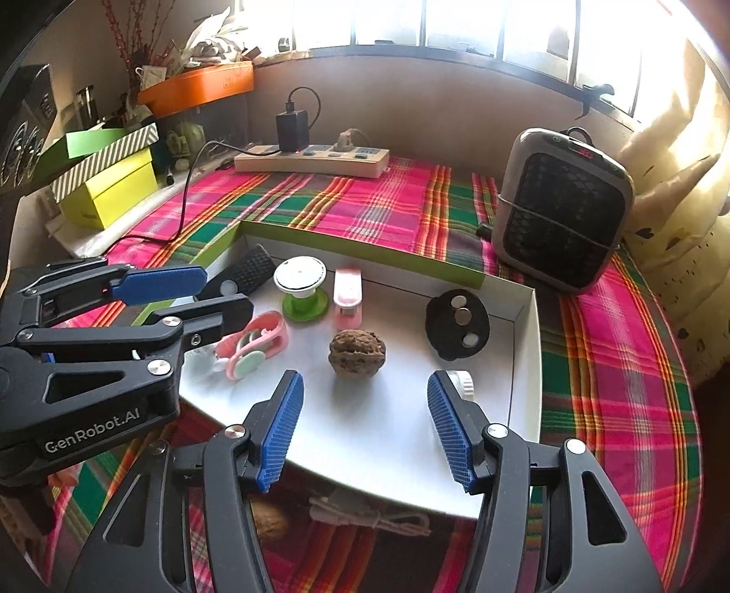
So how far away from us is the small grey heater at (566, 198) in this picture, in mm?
164 millimetres
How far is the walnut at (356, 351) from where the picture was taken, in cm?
14.7 centimetres
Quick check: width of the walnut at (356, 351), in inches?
1.2 inches
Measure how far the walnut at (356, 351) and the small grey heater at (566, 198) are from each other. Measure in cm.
19.4 centimetres
